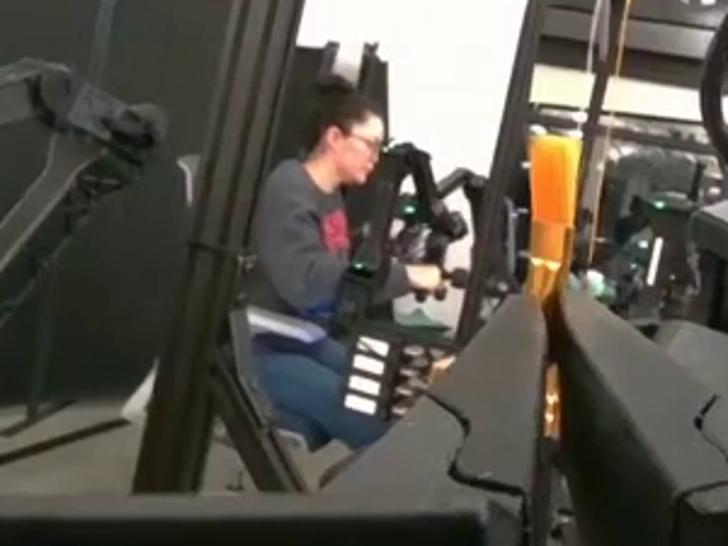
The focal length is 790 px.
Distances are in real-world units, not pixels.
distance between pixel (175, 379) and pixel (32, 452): 249 centimetres
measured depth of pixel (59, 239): 72 centimetres
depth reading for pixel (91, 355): 311 centimetres
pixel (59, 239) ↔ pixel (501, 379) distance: 70 centimetres
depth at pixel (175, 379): 53 centimetres
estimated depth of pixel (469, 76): 346 centimetres
